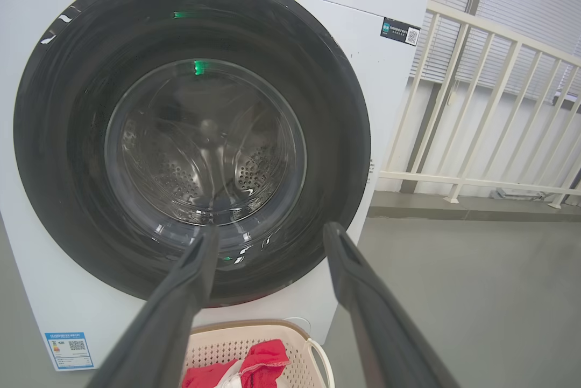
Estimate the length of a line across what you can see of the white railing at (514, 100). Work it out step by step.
Real size ≈ 80.5 cm
Edges: (485, 186), (535, 40)
Apparent size = √((535 - 485)² + (186 - 40)²) = 154 px
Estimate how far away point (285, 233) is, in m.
0.476
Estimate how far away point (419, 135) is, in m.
1.467
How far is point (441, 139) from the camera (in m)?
1.485
